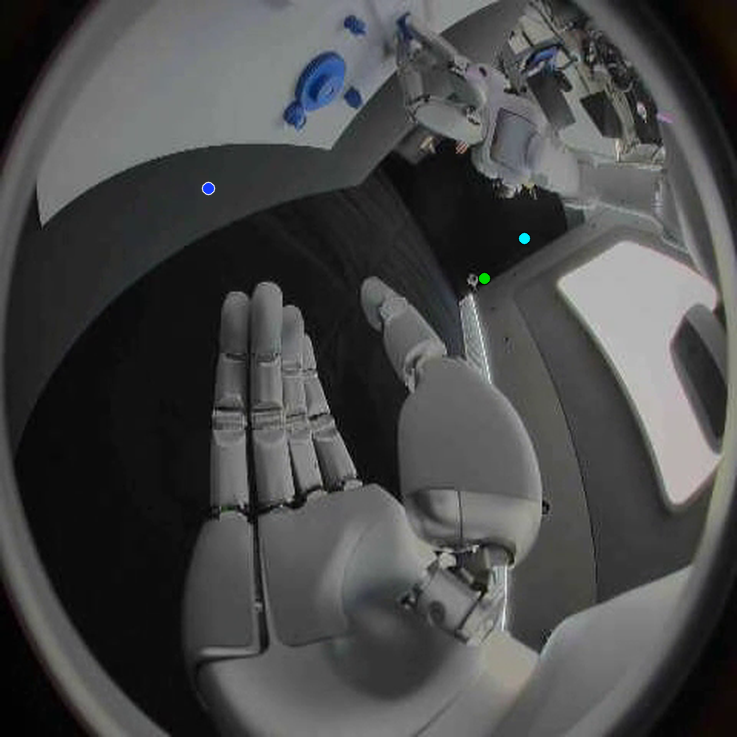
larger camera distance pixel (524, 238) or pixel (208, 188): pixel (524, 238)
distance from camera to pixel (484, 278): 231 centimetres
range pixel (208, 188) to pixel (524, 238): 284 centimetres
